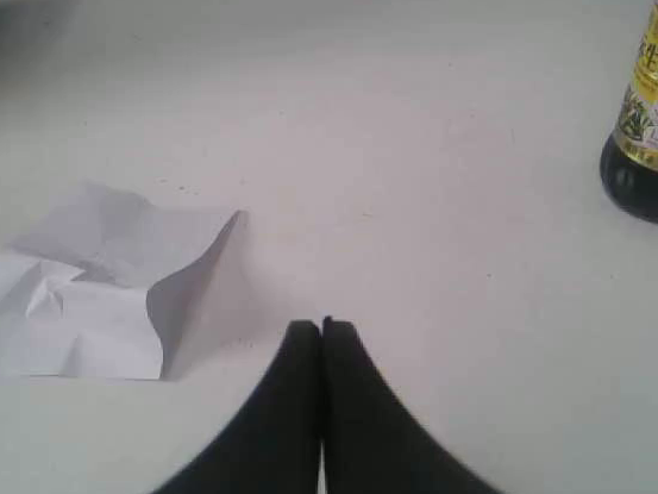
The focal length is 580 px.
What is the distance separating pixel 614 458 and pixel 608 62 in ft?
1.05

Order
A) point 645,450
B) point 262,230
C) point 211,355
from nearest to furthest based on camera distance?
1. point 645,450
2. point 211,355
3. point 262,230

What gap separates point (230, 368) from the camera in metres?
0.28

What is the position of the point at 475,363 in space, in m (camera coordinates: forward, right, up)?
(0.276, 0.067, -0.053)

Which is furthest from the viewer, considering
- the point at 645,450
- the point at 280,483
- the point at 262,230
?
the point at 262,230

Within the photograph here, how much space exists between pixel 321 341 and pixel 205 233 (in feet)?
0.81

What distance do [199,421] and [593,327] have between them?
7.37 inches

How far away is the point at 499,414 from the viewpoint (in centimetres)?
25.8

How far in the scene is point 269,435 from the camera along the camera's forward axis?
0.256 feet

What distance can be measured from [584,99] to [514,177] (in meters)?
0.11

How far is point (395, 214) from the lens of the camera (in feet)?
1.14

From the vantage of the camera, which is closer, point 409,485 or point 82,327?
point 409,485

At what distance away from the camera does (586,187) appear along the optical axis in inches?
13.88

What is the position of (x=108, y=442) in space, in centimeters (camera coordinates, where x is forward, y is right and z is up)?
(26.4, -9.7, -8.5)

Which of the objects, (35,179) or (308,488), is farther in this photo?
(35,179)

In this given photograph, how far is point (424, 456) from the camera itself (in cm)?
7.3

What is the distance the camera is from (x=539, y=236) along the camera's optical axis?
32.7cm

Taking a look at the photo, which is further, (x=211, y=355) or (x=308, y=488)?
(x=211, y=355)

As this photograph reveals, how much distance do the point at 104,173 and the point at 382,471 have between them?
1.215 ft

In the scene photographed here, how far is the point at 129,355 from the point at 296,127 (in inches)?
8.03

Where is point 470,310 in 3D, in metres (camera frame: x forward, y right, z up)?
(0.296, 0.070, -0.031)

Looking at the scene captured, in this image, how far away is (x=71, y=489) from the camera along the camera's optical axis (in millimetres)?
251

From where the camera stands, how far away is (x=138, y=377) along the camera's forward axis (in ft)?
0.93
